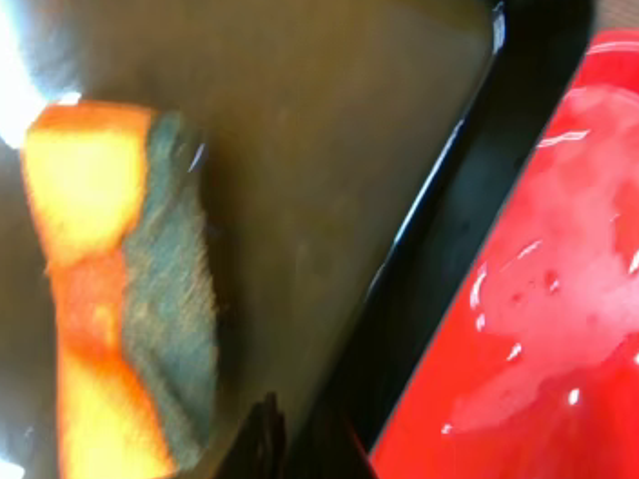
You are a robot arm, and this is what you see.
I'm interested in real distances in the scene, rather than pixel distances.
| distance between pixel (242, 211) and pixel (400, 309) | 55 mm. |
| viewer distance to the sponge at (124, 316) | 131 mm. |
| camera-to-pixel (393, 372) distance | 163 mm. |
